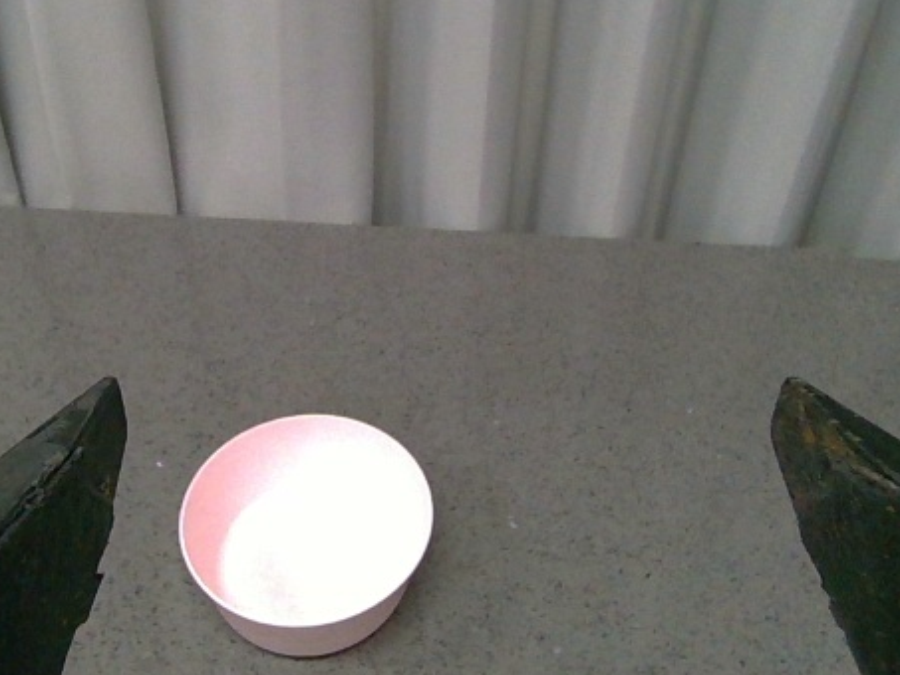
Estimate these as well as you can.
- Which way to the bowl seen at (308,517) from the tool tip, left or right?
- left
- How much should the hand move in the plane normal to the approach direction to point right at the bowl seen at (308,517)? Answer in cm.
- left 4.1 cm and down 28.7 cm
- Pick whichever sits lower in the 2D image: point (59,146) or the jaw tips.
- the jaw tips
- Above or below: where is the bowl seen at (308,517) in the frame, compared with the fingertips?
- below
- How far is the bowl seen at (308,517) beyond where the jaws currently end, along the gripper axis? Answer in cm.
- ~21.7 cm
